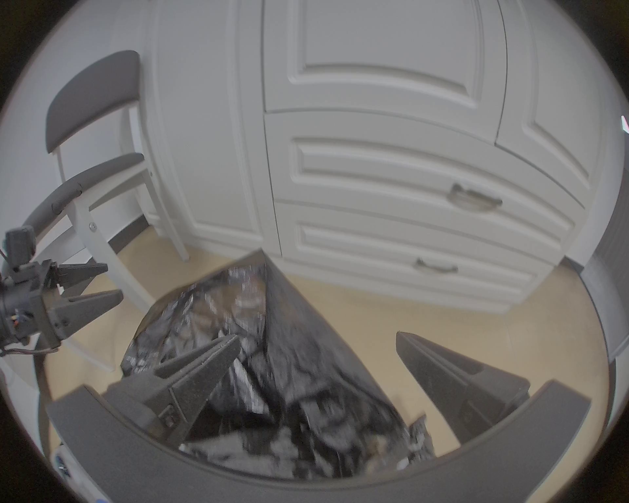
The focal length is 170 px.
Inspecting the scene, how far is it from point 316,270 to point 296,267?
0.063 m

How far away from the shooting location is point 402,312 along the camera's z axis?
0.437 m

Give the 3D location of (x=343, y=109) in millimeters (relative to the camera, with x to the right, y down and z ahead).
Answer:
(45, -220, 215)

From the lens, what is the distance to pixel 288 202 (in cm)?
35.9

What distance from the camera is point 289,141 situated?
0.272 m

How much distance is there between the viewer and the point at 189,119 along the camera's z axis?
274mm

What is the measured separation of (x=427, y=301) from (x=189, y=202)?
0.804 metres

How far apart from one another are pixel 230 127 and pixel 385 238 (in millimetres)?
400

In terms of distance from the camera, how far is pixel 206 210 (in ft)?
1.499

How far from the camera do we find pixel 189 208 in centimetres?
47.3

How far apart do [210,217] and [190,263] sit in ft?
0.825

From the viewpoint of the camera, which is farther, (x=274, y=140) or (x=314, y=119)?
(x=274, y=140)

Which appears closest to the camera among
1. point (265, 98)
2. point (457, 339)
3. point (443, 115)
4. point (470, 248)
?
point (443, 115)

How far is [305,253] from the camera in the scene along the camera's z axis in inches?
17.74

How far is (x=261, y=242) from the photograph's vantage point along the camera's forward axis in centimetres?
47.5

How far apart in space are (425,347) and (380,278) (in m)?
0.388

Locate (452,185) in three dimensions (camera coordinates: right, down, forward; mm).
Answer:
(237, -114, 231)

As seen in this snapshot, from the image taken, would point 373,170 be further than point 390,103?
Yes

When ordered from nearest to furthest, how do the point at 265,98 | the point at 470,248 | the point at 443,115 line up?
the point at 443,115
the point at 265,98
the point at 470,248

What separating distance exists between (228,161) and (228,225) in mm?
198

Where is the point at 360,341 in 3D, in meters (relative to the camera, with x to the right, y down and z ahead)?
(0.114, 0.223, 0.386)

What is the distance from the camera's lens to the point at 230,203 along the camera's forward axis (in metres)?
0.411

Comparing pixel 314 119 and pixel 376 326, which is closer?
pixel 314 119
